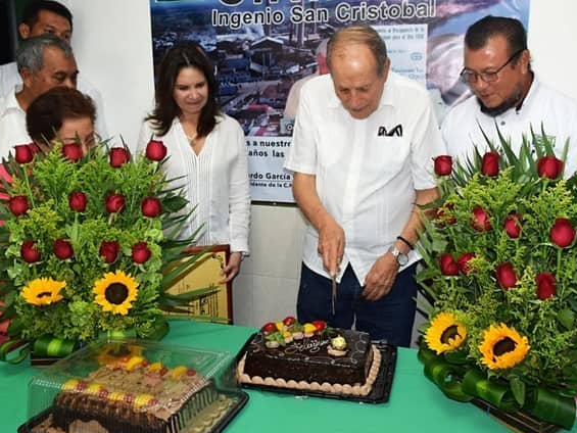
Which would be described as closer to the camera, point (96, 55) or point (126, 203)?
point (126, 203)

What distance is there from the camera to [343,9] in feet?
9.14

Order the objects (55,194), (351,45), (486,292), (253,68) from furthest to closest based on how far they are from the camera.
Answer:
(253,68) → (351,45) → (55,194) → (486,292)

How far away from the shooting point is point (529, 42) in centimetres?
255

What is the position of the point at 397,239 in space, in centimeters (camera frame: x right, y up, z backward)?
(43, -9, -219)

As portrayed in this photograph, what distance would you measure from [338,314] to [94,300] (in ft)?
3.77

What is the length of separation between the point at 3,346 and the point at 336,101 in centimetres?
146

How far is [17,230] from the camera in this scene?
1.50 m

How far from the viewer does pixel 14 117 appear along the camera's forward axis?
2539mm

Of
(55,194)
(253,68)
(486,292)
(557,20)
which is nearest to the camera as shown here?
(486,292)

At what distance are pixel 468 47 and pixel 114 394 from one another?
66.1 inches

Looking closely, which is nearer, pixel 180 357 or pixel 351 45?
pixel 180 357

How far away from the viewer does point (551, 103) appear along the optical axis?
217 centimetres

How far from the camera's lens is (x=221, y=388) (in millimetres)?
1383

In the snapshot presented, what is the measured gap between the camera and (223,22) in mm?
3045

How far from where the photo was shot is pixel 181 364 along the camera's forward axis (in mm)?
1409

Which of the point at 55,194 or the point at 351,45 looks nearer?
the point at 55,194

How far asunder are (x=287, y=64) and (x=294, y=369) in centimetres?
190

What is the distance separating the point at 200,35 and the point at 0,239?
74.3 inches

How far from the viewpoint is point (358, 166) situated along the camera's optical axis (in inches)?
89.7

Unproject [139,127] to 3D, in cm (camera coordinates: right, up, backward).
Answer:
(-88, 53, -338)

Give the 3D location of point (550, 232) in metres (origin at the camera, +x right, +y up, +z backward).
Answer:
(0.53, -0.03, -1.11)

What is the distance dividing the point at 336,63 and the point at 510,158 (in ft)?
2.77
